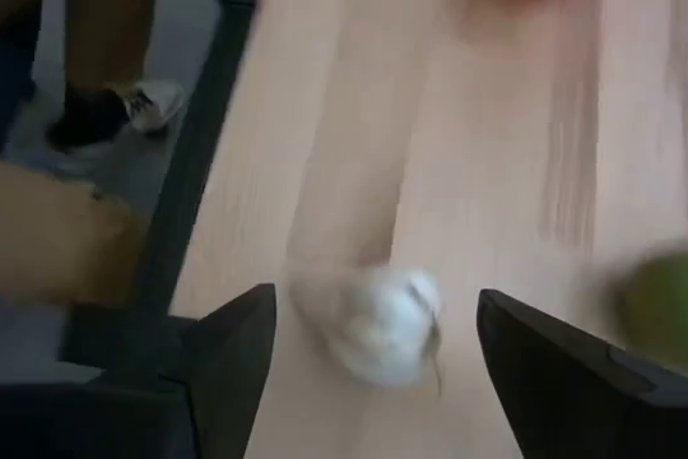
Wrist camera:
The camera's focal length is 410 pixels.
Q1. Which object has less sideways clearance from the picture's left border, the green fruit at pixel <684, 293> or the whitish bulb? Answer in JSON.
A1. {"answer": "the whitish bulb"}

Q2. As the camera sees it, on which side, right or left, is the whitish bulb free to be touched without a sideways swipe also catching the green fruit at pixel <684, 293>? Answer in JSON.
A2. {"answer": "left"}

